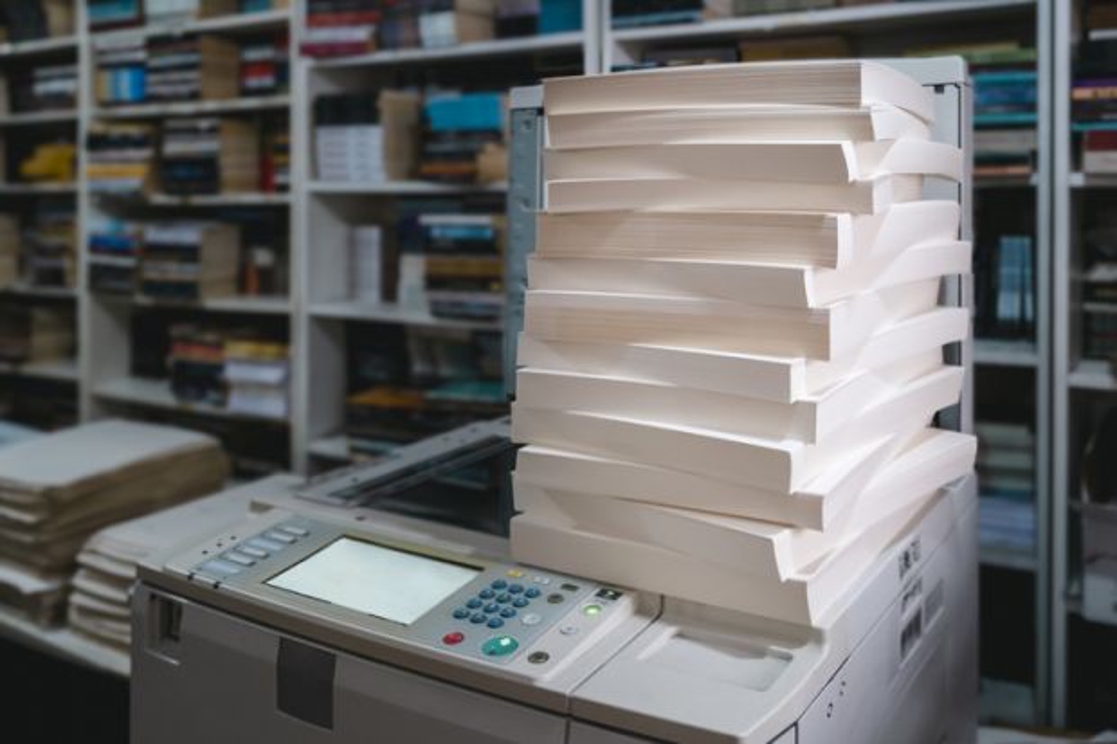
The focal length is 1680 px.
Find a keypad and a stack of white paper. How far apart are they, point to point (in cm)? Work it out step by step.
Keypad: pixel (498, 602), depth ≈ 128.6 cm
Stack of white paper: pixel (739, 332), depth ≈ 123.8 cm
Offset in the image plane ≈ 27.4 cm
Depth offset = 128.6 − 123.8 = 4.8 cm
Straight-line distance = √(offset in the image plane² + depth offset²) = √(27.4² + 4.8²) = 27.8 cm
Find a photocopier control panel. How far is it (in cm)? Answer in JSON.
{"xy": [408, 593], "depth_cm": 132.8}
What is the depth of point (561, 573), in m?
1.313
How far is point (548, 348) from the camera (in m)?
1.304
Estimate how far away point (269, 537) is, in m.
1.438
